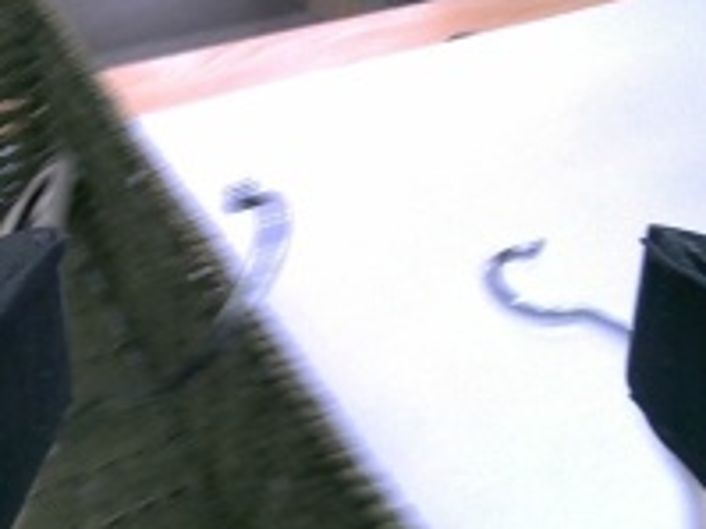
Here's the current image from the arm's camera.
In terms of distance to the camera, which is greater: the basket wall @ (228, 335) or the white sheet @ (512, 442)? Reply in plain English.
The white sheet is the farther one.
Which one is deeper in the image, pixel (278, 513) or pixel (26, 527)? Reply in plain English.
The more distant is pixel (26, 527).
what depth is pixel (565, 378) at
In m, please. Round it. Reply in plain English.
About 0.36 meters from the camera.
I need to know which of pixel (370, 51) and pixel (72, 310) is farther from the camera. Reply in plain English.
pixel (370, 51)
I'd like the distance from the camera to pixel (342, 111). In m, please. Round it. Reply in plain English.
Maybe 0.50 meters.
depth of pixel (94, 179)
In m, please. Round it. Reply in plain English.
0.30 meters from the camera.
